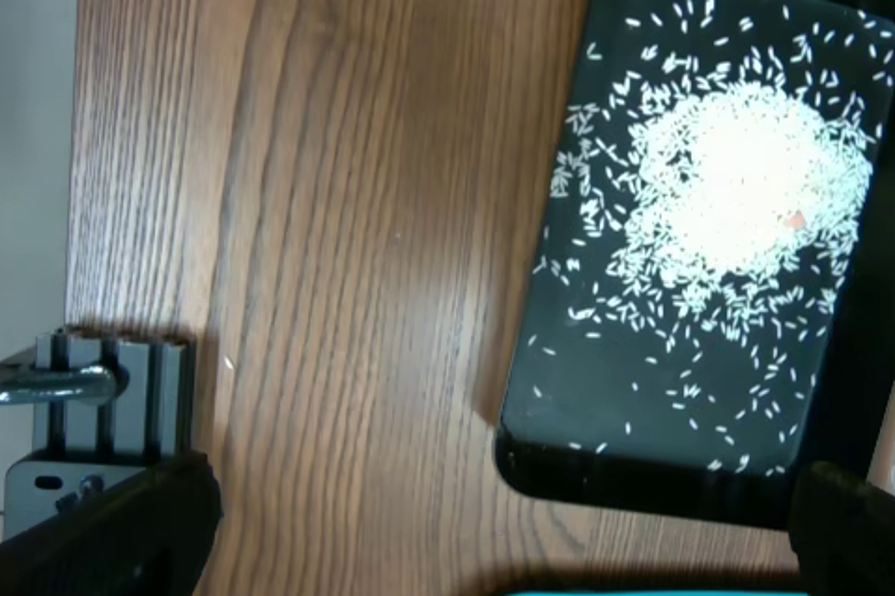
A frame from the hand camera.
Is the black tray at x=613, y=445 less than 200 mm from where the fingers end? Yes or no? -> No
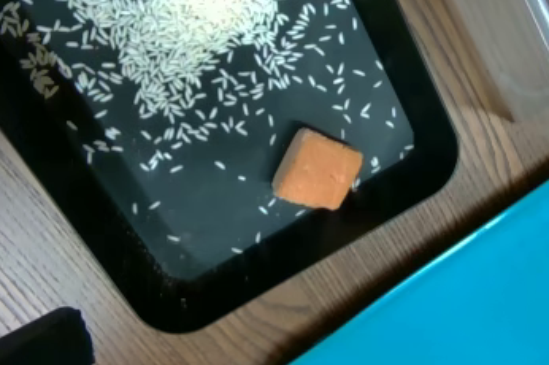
Is the black tray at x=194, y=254 less than 310 mm from where the fingers end? Yes or no? -> Yes
